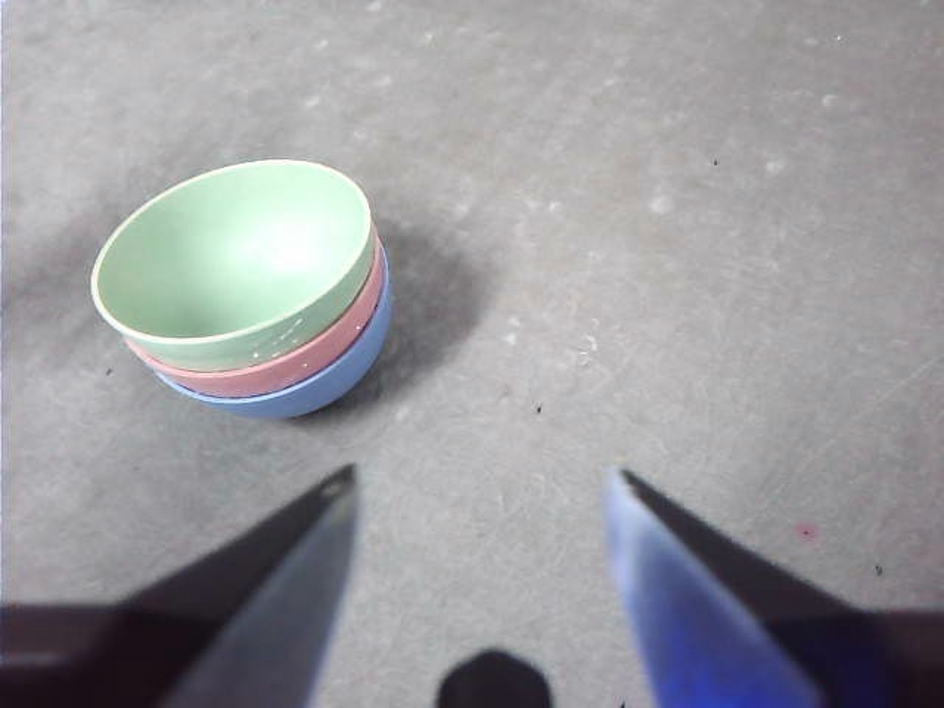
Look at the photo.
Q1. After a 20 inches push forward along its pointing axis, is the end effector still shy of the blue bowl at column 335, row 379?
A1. no

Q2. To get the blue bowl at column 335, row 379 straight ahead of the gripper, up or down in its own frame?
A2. Move down.

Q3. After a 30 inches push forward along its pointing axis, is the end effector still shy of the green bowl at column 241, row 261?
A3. no

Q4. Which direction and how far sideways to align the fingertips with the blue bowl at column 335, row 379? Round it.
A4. 8 centimetres to the left, approximately.

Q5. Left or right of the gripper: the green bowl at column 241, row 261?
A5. Looks like left.

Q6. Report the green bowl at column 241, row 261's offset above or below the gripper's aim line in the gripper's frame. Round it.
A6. Move the gripper 3 centimetres down.

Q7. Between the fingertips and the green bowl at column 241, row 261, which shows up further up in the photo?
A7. The green bowl at column 241, row 261 is further up in the photo.

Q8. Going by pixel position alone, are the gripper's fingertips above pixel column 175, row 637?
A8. Yes.

